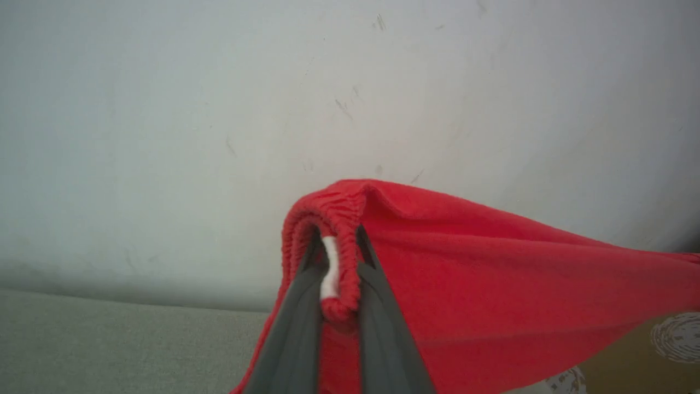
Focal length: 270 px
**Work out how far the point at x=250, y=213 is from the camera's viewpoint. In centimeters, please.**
41.3 centimeters

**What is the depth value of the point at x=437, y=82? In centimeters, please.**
33.1 centimeters

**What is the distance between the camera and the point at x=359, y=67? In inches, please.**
12.1 inches

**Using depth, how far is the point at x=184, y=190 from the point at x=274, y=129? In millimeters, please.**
161 millimeters

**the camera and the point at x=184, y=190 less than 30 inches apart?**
yep

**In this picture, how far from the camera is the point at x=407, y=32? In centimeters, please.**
29.4 centimeters

